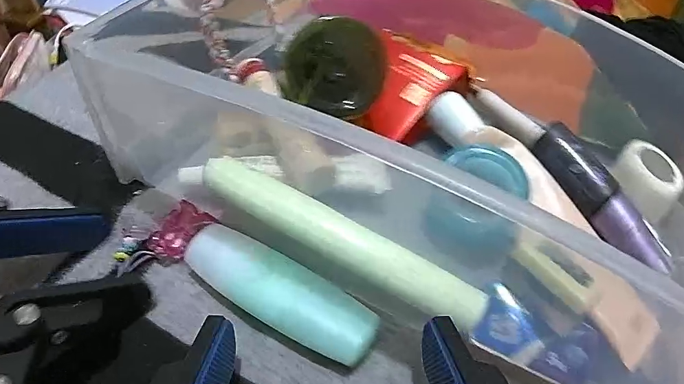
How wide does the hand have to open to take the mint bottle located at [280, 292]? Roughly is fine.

Somewhere near 2 centimeters.

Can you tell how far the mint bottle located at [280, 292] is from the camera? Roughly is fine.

About 13 centimeters.

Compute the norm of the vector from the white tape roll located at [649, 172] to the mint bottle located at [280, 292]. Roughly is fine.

They're about 18 centimeters apart.

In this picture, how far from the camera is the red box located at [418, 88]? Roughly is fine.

Close to 19 centimeters.

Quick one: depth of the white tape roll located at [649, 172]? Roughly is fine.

Somewhere near 16 centimeters.

